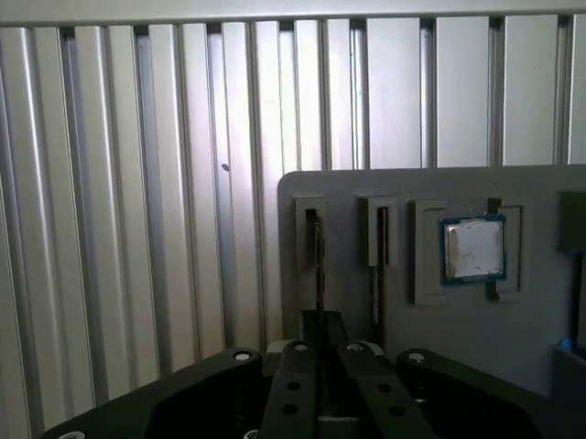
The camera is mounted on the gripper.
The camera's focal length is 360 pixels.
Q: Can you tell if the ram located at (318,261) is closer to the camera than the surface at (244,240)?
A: yes
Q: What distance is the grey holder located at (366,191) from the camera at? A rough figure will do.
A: roughly 198 mm
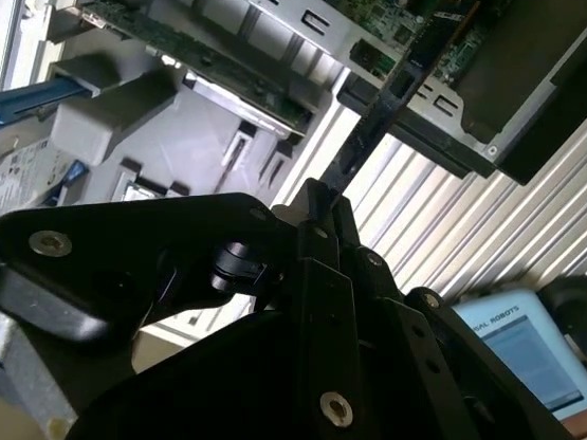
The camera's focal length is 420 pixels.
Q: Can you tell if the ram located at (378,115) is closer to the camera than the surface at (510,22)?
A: yes
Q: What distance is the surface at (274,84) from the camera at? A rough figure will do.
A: roughly 332 mm
